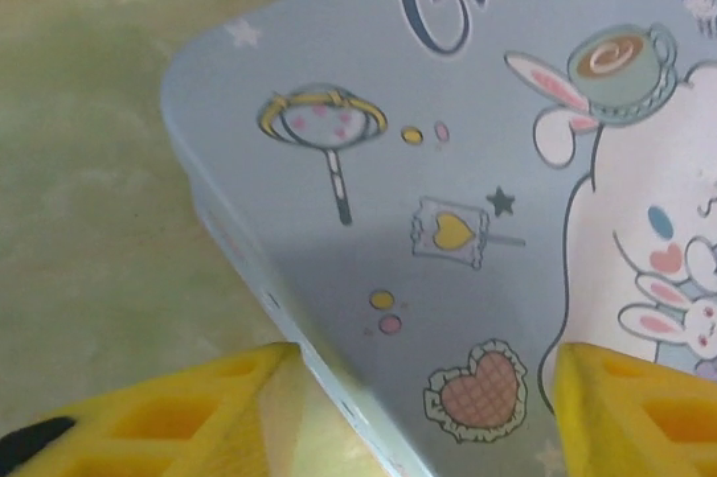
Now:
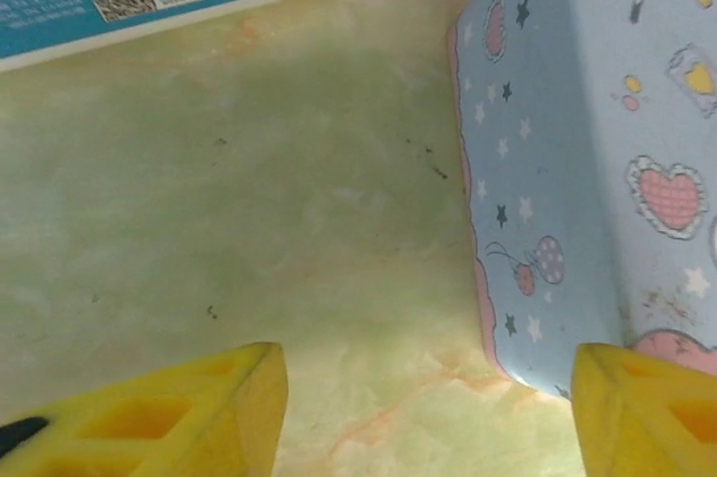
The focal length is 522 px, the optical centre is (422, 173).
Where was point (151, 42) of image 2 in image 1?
out of view
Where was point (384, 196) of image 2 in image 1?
[143, 174]
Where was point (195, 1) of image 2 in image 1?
out of view
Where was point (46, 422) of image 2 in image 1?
on the gripper
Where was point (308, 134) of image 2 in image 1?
[47, 114]
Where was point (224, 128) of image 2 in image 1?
out of view
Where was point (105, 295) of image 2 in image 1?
out of view
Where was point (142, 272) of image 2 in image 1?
out of view
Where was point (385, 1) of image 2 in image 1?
out of view
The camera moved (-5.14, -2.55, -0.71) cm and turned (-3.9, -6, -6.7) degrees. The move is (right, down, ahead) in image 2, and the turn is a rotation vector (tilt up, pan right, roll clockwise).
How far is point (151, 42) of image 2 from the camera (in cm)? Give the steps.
Match in image 1: out of view, so can't triangulate
Estimated depth: about 15.0 cm
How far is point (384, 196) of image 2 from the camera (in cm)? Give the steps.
Match in image 1: (143, 174)
Lens distortion: small
Corrected for the turn = (143, 174) rotated by (3.9, 6, 6.7) degrees = (212, 111)
Parallax in x = 212 - 384 = -172 px
Pixels from centre = 212 - 422 = -210 px
Depth = (focal length * move right - pixels from centre * move ahead) / parallax = (522 * (-5.14) - (-210) * (-0.71)) / (-172) = (-2683.08 - 149.1) / (-172) = -2832.18 / (-172) = 16.5 cm
